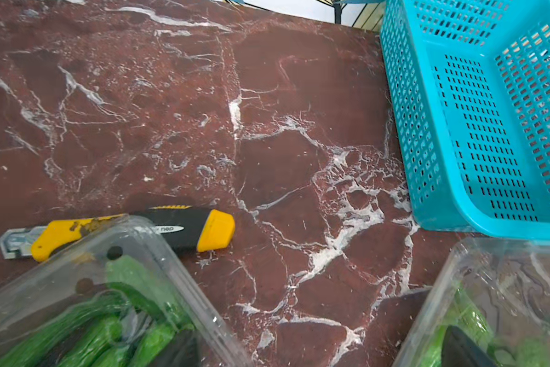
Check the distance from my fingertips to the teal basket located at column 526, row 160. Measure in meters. Estimated at 0.435 m.
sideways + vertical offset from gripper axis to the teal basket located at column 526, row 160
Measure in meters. It's 0.284 m right and 0.097 m down.
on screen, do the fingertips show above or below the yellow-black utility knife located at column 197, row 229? In the image, the fingertips are below the yellow-black utility knife located at column 197, row 229.
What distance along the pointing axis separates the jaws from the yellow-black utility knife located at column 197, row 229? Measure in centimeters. Still 13.3 cm.
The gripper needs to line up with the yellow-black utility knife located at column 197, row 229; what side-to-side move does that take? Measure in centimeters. Maybe 9.4 cm left.
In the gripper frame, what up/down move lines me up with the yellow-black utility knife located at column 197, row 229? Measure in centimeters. Go 6.4 cm down.
